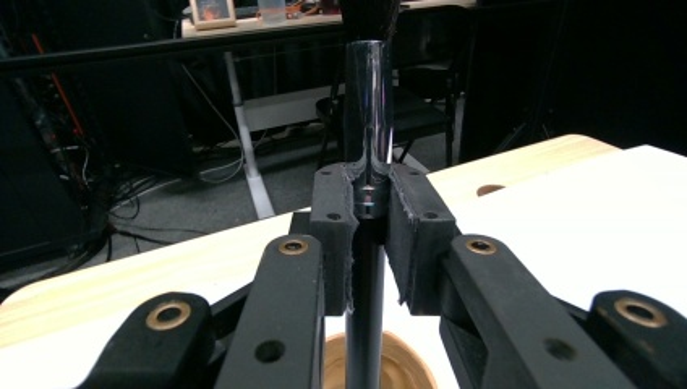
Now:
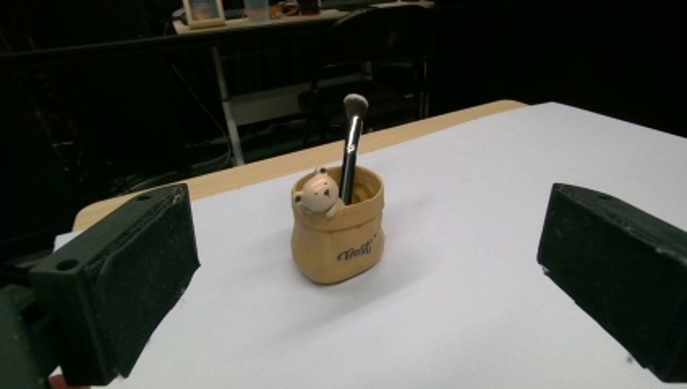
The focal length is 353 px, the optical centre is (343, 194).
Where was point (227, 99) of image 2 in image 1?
[240, 104]
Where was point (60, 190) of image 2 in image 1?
[58, 202]
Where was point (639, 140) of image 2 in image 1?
out of view
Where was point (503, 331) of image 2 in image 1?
out of view
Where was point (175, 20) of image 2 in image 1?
[185, 18]
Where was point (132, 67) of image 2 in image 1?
[138, 68]
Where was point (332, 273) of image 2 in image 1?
out of view
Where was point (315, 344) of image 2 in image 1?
out of view
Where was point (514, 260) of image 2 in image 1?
out of view
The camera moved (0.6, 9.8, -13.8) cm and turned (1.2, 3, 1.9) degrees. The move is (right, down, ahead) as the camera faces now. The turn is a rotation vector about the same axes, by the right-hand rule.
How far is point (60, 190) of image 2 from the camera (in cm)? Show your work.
Same point in image 1: (58, 202)
Lens distortion: small
Without the rotation = (58, 202) rotated by (-1.2, -3, -1.9) degrees = (26, 220)
Parallax in x = 26 - 60 = -34 px
Pixels from centre = 26 - 343 = -317 px
Depth = (focal length * move right - pixels from centre * move ahead) / parallax = (353 * 0.6 - (-317) * (-13.8)) / (-34) = (211.8 - 4374.6) / (-34) = -4162.8 / (-34) = 122.4 cm
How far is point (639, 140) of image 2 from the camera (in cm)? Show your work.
Same point in image 1: out of view, so can't triangulate
Depth by eye ≈ 50.9 cm
